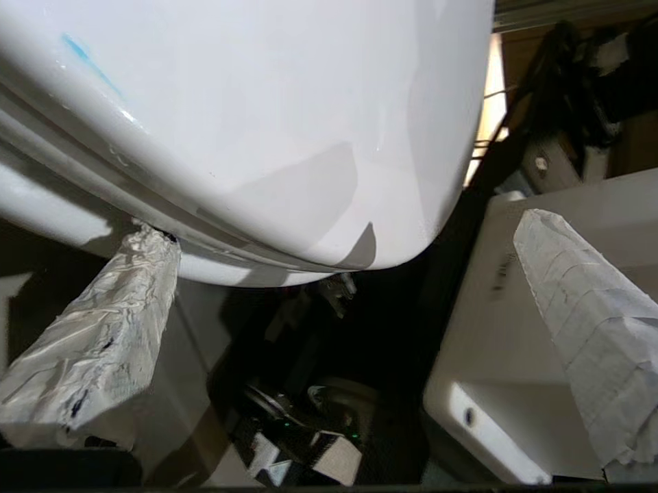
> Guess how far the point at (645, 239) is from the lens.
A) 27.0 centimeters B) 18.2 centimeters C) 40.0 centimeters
A) 27.0 centimeters
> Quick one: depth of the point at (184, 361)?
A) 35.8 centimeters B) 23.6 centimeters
A) 35.8 centimeters
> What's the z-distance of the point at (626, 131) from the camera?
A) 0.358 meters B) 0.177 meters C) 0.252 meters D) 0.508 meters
D) 0.508 meters
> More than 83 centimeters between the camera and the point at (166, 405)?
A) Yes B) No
B) No
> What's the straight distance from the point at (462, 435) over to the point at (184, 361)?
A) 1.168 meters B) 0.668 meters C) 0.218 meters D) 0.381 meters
C) 0.218 meters
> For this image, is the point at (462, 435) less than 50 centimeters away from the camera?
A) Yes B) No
A) Yes
